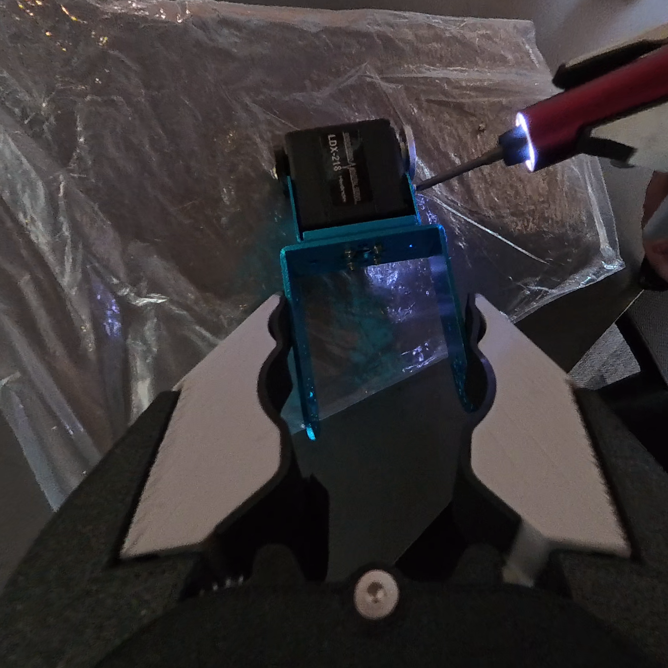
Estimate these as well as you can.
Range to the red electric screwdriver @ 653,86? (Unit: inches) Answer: Its depth is about 4.1 inches.
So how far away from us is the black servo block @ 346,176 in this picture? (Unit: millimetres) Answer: The black servo block @ 346,176 sits about 144 millimetres away.
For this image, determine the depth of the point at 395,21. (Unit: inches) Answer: Looks like 8.2 inches.
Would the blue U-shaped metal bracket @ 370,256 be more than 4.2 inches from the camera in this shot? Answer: yes
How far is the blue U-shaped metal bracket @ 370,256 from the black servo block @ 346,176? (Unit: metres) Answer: Looks like 0.029 metres.
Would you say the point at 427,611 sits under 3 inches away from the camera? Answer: yes
